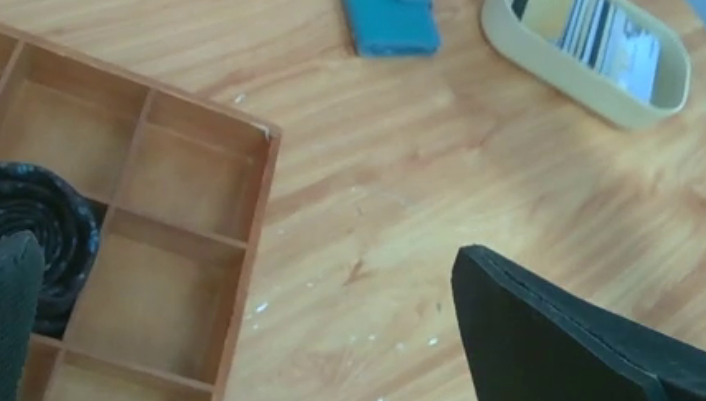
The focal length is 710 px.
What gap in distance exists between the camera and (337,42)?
56.7 cm

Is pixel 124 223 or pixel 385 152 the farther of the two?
pixel 385 152

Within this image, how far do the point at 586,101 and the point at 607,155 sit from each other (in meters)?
0.051

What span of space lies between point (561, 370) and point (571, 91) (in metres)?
0.575

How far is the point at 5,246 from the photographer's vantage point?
0.123 meters

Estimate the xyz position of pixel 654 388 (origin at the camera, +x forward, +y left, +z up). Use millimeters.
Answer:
(80, -31, -19)

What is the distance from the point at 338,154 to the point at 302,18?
4.62 inches

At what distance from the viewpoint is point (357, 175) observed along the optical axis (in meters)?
0.532

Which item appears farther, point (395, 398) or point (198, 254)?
point (395, 398)

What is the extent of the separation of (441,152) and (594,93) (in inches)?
6.32

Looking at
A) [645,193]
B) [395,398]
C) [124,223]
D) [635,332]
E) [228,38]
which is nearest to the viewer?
[635,332]

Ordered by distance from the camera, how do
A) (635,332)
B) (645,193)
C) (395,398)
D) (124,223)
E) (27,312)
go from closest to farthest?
(635,332)
(27,312)
(124,223)
(395,398)
(645,193)

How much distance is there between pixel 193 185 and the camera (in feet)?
1.532

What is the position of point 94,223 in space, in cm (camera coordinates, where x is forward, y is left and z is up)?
(36.2, 13.6, -1.2)

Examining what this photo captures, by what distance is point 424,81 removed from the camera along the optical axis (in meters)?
0.592

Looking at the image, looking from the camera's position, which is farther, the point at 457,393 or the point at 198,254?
the point at 457,393

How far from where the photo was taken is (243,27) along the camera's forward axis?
1.747 ft

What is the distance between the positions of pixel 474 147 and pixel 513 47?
0.100 meters

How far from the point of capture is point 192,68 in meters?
0.502

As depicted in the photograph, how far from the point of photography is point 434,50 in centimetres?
58.6

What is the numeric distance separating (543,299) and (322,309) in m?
0.381

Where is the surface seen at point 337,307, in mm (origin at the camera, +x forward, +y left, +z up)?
(489, 12, -72)

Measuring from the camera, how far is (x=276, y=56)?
0.536 meters
